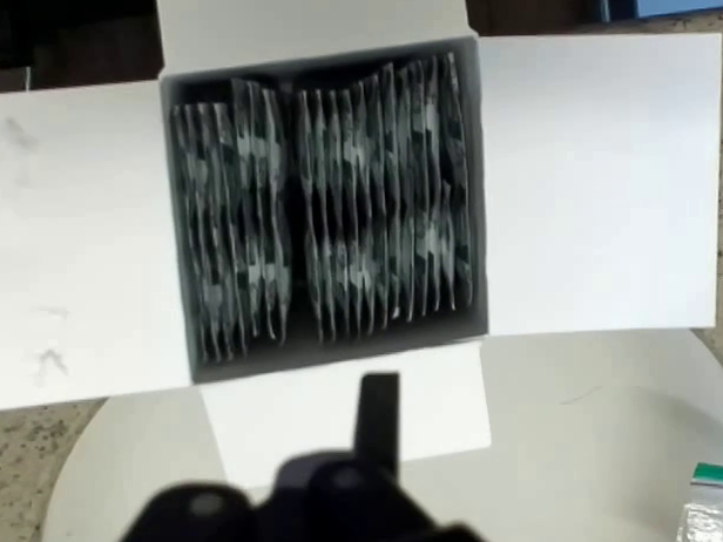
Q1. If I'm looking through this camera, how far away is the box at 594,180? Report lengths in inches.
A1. 11.0 in

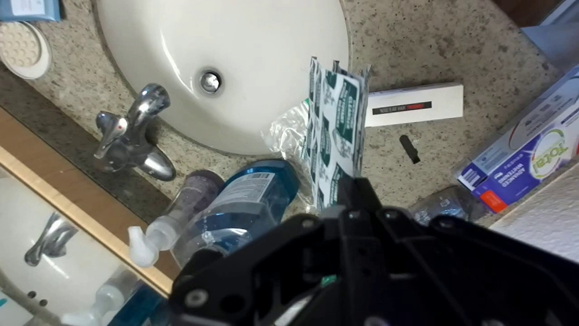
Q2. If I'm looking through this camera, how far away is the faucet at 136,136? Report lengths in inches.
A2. 18.9 in

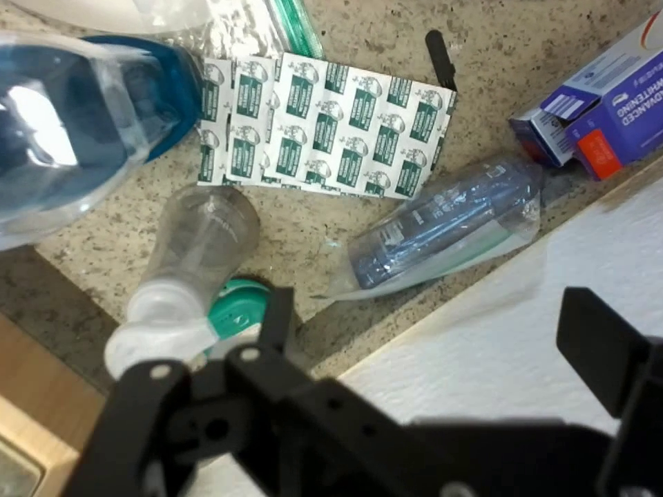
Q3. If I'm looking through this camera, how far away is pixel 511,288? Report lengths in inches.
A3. 13.4 in

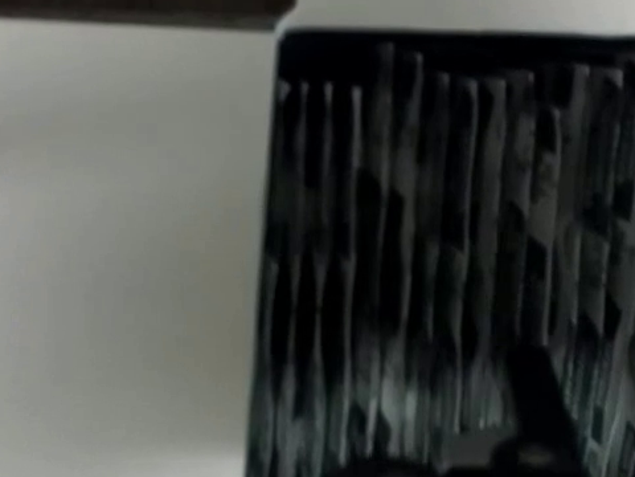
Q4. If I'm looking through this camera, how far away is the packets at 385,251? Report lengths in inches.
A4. 7.0 in

